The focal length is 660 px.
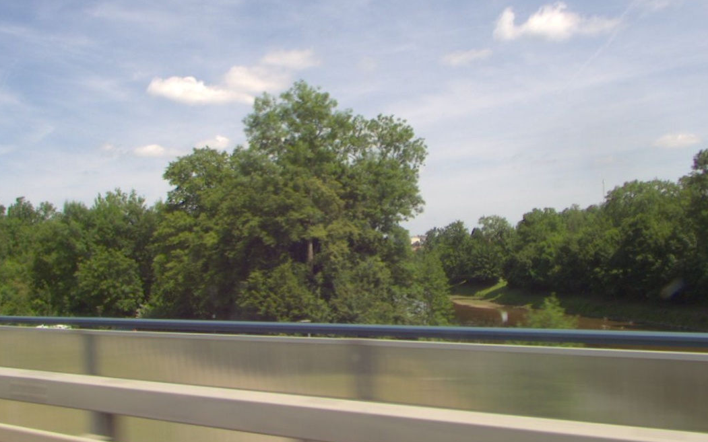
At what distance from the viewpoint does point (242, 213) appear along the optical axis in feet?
152

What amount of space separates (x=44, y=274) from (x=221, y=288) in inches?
1499

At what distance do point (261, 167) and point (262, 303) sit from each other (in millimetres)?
9132

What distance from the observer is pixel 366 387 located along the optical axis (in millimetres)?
3735

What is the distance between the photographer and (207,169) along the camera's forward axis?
196 feet

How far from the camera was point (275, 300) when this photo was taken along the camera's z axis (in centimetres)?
4290

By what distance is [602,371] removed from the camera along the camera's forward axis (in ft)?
10.3

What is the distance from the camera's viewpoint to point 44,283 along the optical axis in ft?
248

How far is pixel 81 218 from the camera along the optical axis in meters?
71.4

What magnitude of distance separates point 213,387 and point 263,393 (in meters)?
0.43

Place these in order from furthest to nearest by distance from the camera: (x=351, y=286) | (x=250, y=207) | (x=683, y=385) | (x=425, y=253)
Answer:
(x=425, y=253) → (x=351, y=286) → (x=250, y=207) → (x=683, y=385)

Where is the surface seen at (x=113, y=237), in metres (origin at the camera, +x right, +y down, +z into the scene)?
(-26.90, 1.66, 72.25)

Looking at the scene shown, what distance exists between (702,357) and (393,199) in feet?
164

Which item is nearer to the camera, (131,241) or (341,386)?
(341,386)

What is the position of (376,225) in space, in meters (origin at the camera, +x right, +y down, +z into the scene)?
(1.73, 0.37, 54.97)

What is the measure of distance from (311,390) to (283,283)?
39.9 m

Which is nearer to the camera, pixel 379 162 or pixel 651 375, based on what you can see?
pixel 651 375

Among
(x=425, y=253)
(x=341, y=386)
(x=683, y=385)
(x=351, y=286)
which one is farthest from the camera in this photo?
(x=425, y=253)

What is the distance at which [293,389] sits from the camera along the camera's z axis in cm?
399

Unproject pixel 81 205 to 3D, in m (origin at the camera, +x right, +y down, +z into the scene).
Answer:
(-29.54, -1.69, 70.30)

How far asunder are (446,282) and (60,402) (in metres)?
61.1

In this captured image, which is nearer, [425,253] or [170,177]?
[170,177]

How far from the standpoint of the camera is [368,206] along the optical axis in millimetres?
53516
